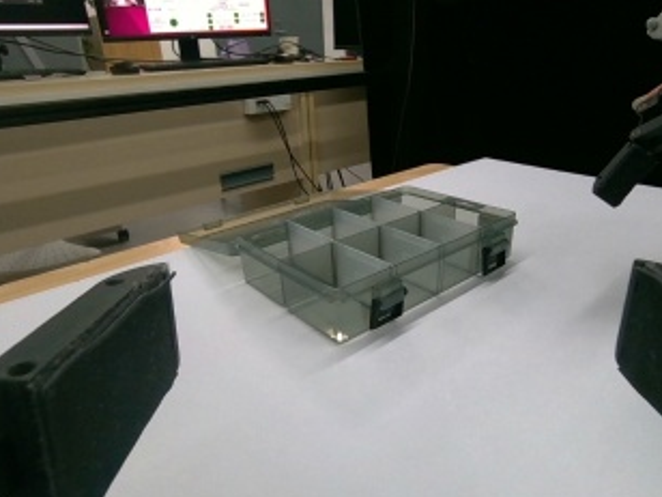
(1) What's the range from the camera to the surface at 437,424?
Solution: roughly 23.3cm
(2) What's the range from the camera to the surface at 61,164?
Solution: roughly 124.4cm
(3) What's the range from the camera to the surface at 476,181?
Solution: roughly 62.2cm
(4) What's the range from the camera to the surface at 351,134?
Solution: roughly 168.3cm
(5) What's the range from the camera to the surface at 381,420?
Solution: roughly 23.8cm
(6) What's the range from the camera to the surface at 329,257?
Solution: roughly 35.1cm
